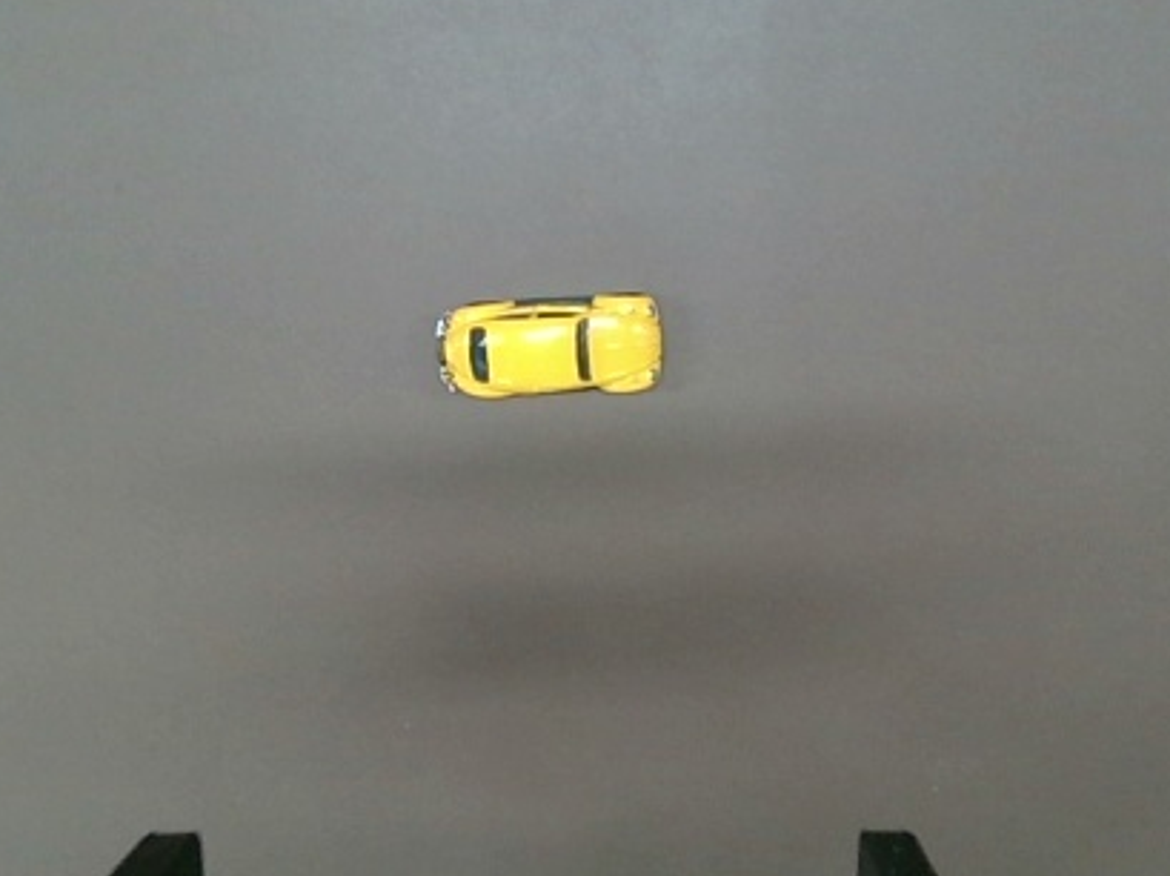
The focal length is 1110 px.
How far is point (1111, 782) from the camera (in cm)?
60.1
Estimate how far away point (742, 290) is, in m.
0.550
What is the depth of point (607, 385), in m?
0.544
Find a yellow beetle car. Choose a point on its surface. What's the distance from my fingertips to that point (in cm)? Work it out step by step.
Where the fingertips would meet: pixel (534, 849), depth ≈ 16.4 cm
Yellow beetle car: pixel (502, 347), depth ≈ 52.7 cm
Forward = object depth − fingertip depth = 52.7 − 16.4 = 36.3 cm
Right of the fingertips ≈ -3.8 cm
Down from the fingertips ≈ -10.1 cm
Total distance = √(forward² + right² + down²) = √(36.3² + (-3.8)² + (-10.1)²) = 37.9 cm
